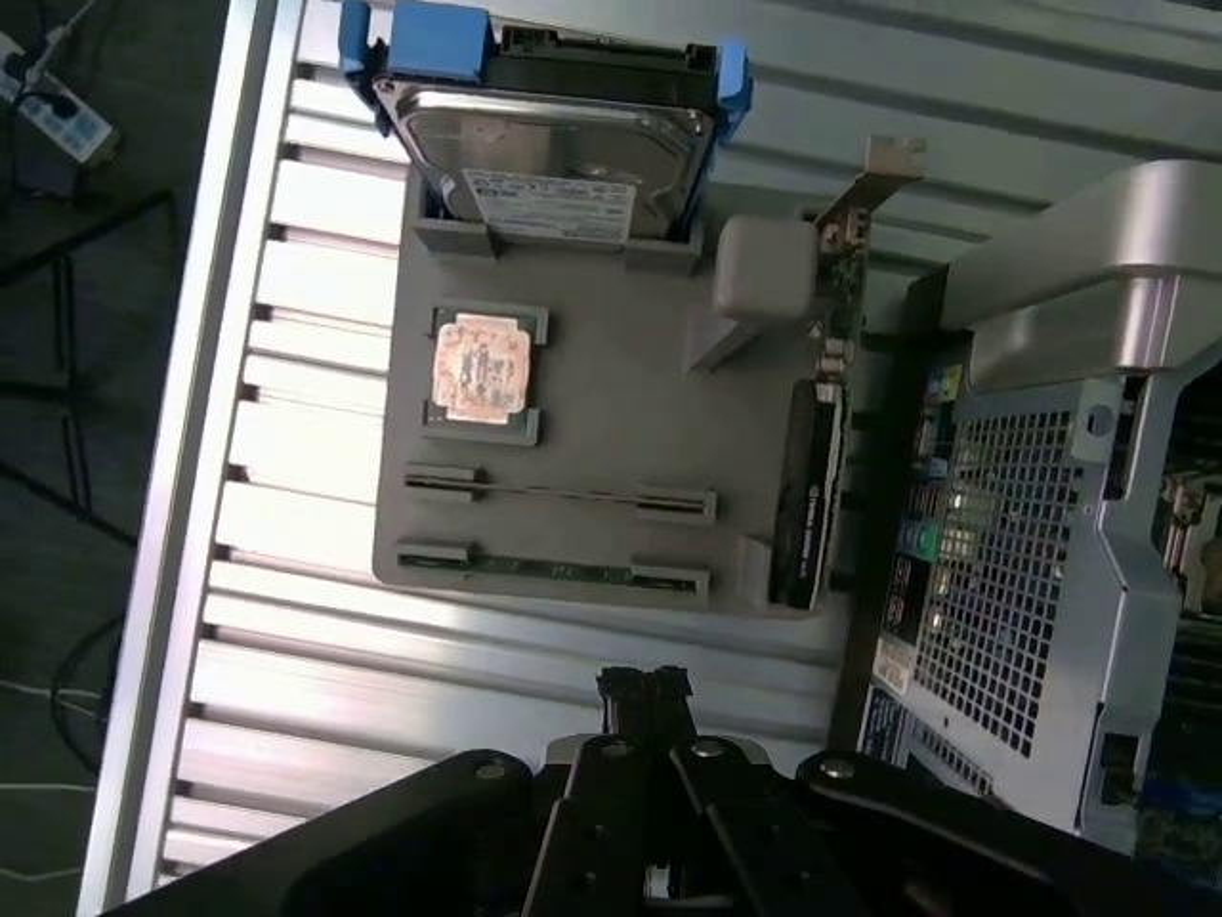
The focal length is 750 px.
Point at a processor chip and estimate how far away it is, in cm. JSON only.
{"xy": [482, 362], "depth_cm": 34.6}
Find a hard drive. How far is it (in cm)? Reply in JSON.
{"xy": [541, 134], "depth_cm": 22.9}
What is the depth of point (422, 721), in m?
0.373
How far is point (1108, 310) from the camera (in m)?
0.221
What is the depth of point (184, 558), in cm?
37.0
